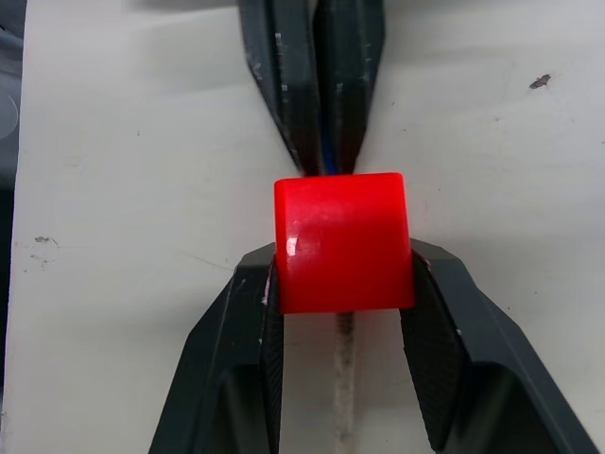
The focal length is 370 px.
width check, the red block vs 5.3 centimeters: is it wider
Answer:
No
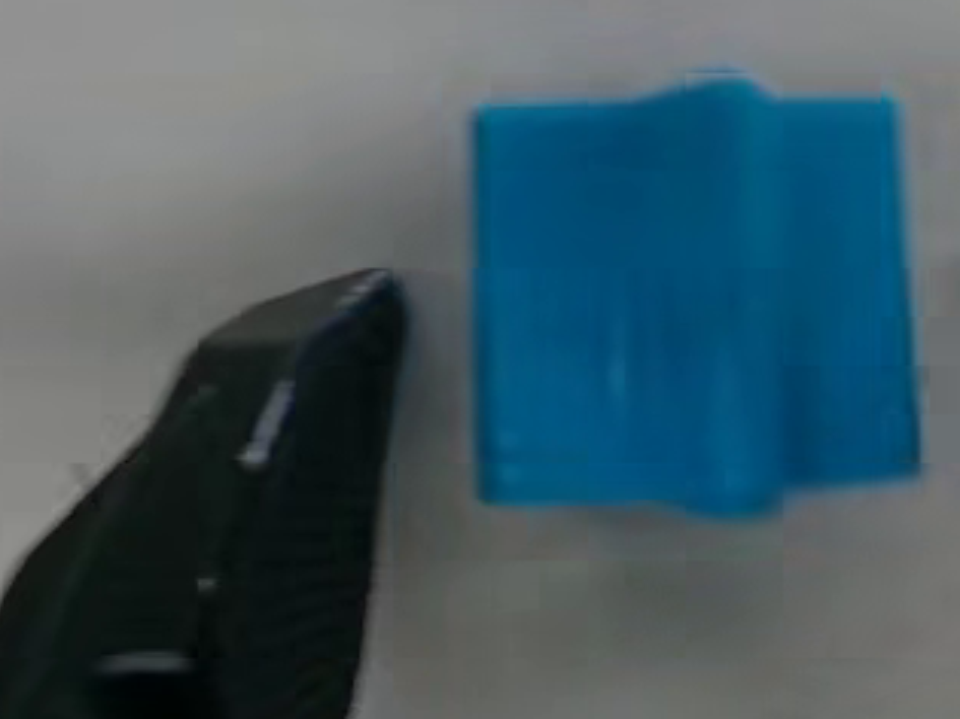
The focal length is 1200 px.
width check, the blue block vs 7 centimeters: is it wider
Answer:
No
